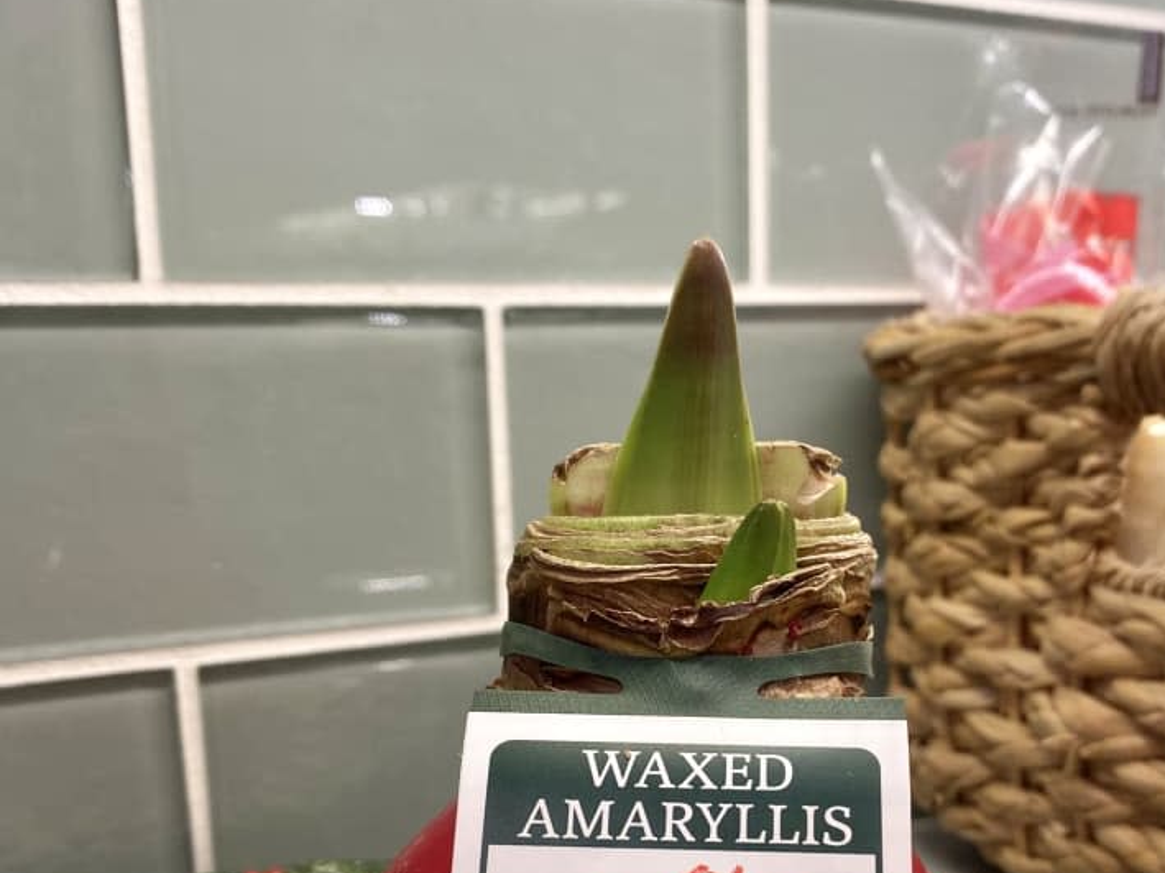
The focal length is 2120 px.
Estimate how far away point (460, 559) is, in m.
0.55
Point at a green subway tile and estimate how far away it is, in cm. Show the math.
Location: (437, 117)
Endpoints: (155, 96), (741, 133)
Size in the image = √((741 − 155)² + (133 − 96)²) = 587 px
Actual size ≈ 14.5 cm
Distance from the camera = focal length × actual size / size in the image = 2120 × 14.5 / 587 = 52.4 cm
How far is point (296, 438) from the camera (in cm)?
52.2
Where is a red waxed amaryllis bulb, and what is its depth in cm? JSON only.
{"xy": [702, 615], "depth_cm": 28.1}
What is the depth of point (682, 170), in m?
0.56
